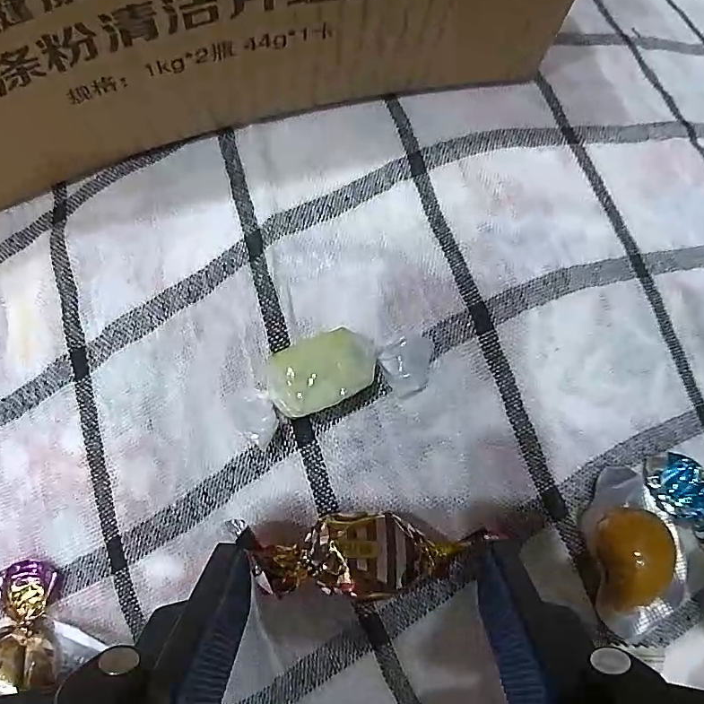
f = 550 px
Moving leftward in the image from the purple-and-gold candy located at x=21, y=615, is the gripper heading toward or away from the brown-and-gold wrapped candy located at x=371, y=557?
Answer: Away from.
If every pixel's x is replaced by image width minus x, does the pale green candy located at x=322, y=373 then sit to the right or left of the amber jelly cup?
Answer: Right.
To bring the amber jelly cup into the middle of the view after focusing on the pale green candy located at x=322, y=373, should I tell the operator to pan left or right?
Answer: Right.
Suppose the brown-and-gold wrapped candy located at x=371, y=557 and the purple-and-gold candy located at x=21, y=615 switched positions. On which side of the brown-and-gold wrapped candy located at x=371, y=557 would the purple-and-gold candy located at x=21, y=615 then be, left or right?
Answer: Right.
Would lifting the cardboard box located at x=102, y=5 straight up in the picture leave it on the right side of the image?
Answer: No.
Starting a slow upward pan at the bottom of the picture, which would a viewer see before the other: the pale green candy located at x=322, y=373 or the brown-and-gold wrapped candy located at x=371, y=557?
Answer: The brown-and-gold wrapped candy.
